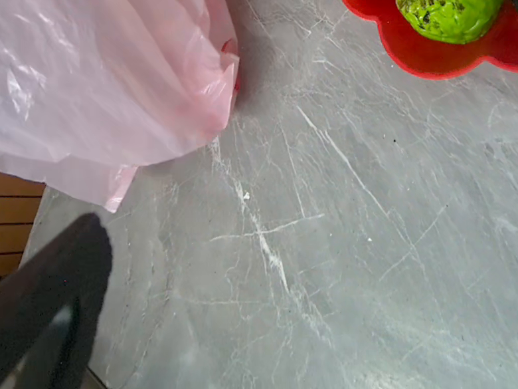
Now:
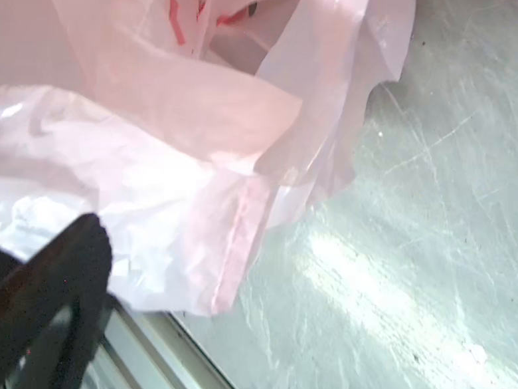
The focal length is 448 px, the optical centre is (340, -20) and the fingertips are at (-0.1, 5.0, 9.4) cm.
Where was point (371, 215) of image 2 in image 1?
[373, 328]
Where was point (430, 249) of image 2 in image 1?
[432, 353]
